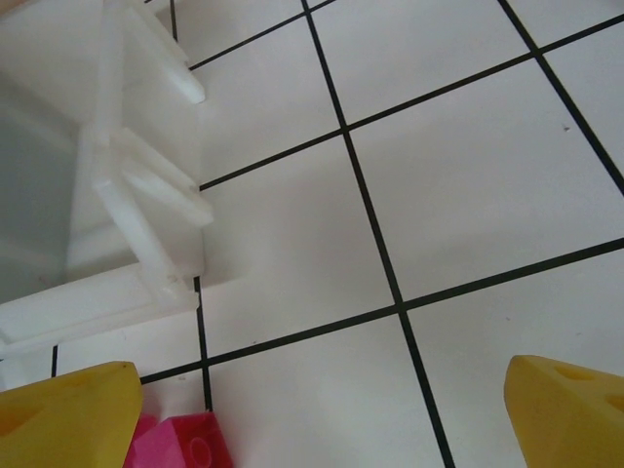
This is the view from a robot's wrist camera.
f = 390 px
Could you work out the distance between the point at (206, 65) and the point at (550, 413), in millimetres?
approx. 273 millimetres
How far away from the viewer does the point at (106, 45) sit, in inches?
approx. 6.9 inches
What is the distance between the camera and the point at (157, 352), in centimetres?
approx. 20.2 centimetres
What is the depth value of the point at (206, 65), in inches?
approx. 10.5 inches
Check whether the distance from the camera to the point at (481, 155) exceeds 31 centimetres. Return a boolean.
false
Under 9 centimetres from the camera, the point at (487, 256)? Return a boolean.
false
